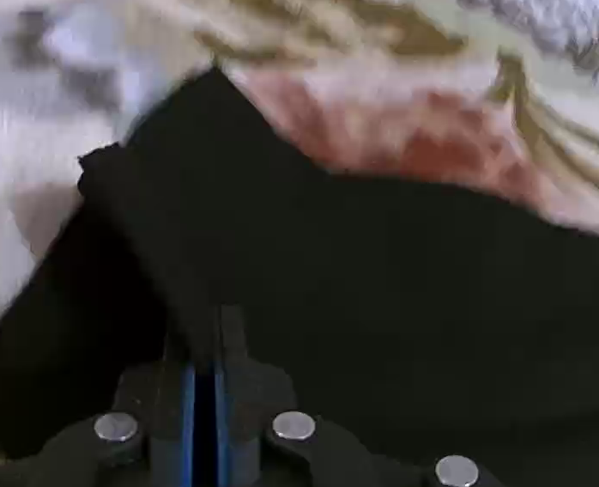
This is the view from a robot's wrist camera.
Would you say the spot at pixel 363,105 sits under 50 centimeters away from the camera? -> yes
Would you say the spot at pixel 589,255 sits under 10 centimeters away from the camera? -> no
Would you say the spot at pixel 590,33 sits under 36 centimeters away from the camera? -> no
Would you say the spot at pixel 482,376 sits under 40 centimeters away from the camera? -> yes
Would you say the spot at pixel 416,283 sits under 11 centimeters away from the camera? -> no
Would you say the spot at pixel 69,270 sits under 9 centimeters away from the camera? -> no
